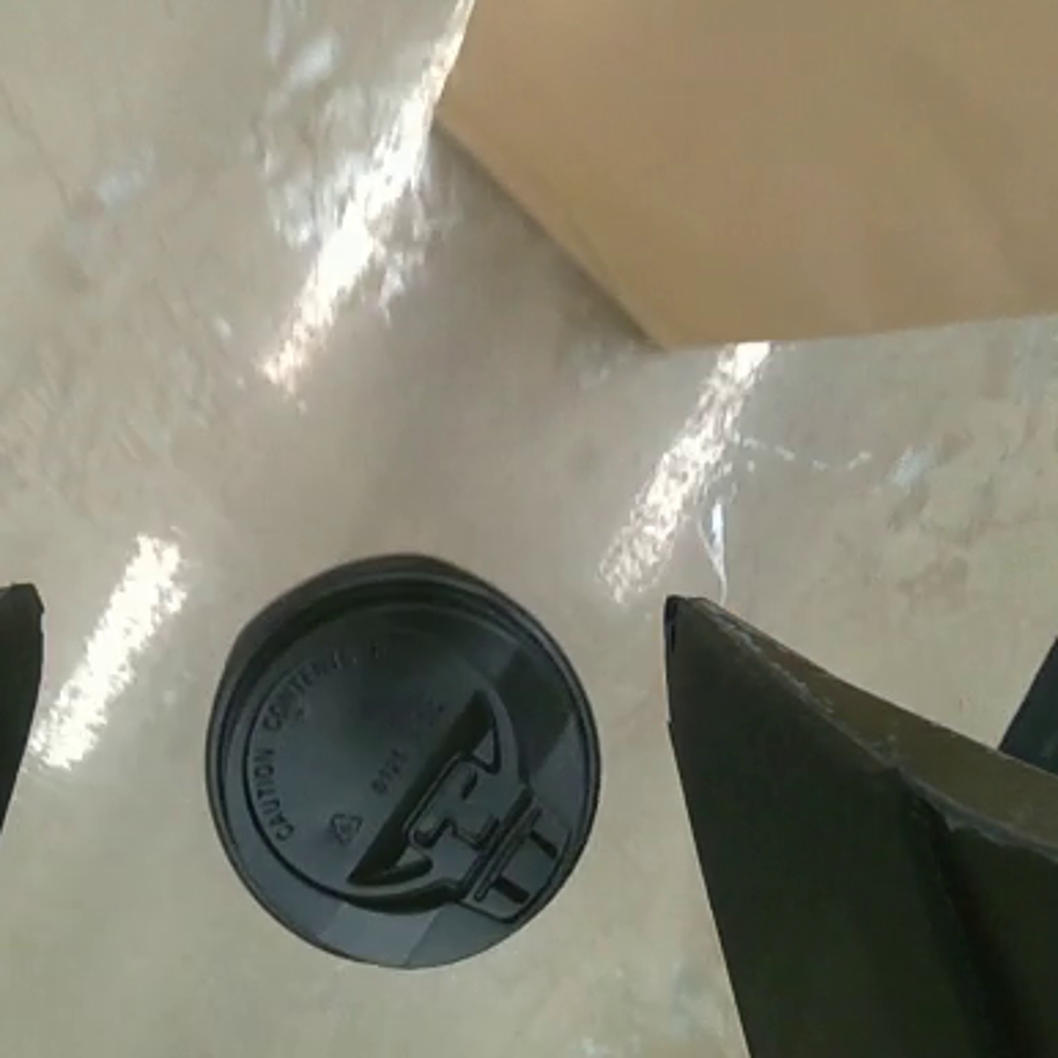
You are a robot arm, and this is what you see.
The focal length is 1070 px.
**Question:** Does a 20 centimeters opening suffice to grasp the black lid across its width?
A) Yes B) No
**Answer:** A

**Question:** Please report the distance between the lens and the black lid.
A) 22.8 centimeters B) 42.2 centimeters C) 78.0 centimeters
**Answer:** A

